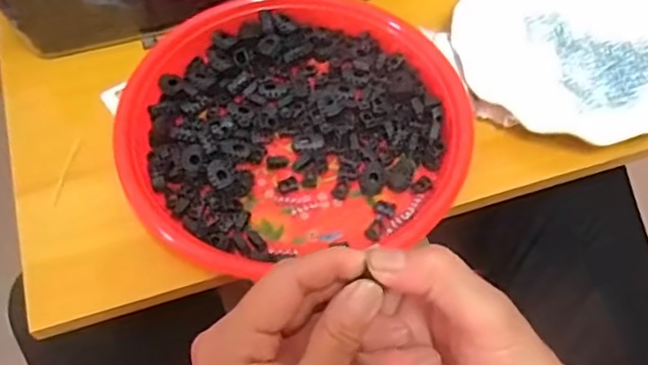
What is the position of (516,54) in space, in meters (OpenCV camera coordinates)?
(0.154, -0.101, 0.504)

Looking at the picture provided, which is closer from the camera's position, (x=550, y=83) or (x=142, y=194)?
(x=142, y=194)

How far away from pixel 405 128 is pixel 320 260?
208 mm

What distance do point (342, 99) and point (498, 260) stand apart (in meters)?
0.184

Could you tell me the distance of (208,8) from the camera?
492 mm

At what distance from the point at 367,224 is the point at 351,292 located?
6.11 inches

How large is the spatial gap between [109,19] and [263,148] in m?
0.170

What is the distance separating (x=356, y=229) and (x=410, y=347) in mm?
145

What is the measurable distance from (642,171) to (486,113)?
2.551 feet

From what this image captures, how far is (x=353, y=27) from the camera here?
500mm

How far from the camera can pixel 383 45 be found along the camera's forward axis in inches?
19.41

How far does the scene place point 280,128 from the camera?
450mm

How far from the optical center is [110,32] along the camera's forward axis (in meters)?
0.505

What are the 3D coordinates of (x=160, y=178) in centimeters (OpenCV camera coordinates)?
(-11.2, -0.3, 42.5)

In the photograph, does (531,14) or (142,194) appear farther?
(531,14)

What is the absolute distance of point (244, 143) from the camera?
17.40 inches

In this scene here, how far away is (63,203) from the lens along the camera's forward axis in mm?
429

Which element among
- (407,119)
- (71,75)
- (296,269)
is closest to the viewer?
(296,269)

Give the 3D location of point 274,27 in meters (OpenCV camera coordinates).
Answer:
(-0.039, -0.119, 0.490)

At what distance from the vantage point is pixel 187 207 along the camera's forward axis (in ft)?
1.371

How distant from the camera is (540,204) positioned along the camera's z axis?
19.49 inches

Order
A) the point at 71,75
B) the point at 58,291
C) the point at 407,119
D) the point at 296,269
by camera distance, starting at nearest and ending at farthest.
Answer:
the point at 296,269 < the point at 58,291 < the point at 407,119 < the point at 71,75

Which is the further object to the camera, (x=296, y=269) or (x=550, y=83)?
(x=550, y=83)
